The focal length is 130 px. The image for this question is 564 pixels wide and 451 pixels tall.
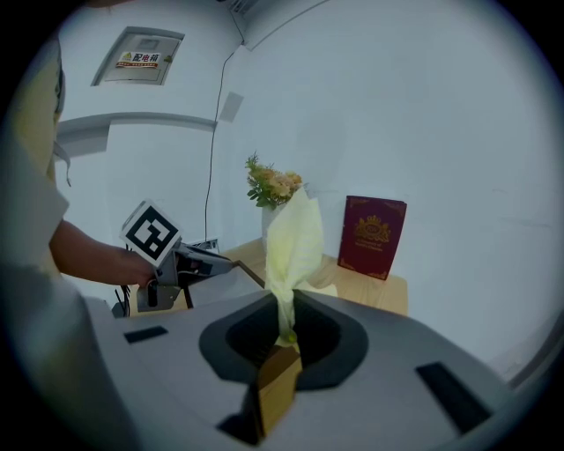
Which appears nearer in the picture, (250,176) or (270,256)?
(270,256)

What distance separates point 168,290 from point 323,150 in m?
0.53

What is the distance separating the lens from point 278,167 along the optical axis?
560mm

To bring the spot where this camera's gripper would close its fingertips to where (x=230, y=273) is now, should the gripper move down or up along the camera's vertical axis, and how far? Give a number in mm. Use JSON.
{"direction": "down", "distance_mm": 39}

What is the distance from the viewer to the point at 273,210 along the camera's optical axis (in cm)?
40.3

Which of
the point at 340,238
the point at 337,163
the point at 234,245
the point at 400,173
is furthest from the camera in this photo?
the point at 234,245

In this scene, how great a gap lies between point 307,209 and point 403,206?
301mm

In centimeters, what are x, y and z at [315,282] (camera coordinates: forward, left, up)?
(34.3, -8.1, -16.0)

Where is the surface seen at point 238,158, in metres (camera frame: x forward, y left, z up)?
(0.769, 0.299, 0.416)

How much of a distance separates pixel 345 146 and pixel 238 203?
683 mm

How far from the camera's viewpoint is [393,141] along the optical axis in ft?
0.86

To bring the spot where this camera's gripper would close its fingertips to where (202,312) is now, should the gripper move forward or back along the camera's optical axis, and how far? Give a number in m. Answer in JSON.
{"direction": "back", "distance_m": 0.050}

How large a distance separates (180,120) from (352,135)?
0.96 m

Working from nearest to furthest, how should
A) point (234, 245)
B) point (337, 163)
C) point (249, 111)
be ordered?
point (337, 163), point (249, 111), point (234, 245)

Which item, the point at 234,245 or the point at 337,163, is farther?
the point at 234,245

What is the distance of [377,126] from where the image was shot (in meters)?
0.28

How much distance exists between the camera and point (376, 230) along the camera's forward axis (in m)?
0.31

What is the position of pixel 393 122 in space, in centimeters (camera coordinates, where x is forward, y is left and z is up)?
(24.6, -29.2, 27.5)

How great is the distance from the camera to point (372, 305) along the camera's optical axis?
0.813ft

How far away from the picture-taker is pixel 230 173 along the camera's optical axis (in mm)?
836

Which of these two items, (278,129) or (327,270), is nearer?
(327,270)

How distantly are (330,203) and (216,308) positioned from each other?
43.7cm

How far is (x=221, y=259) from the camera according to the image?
9.10 inches

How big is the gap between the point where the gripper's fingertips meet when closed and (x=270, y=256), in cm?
2.7

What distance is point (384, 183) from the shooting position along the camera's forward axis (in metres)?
0.31

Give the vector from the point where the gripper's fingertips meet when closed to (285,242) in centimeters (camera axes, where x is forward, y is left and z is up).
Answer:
(0.9, -0.7, 3.7)

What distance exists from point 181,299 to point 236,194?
2.247 feet
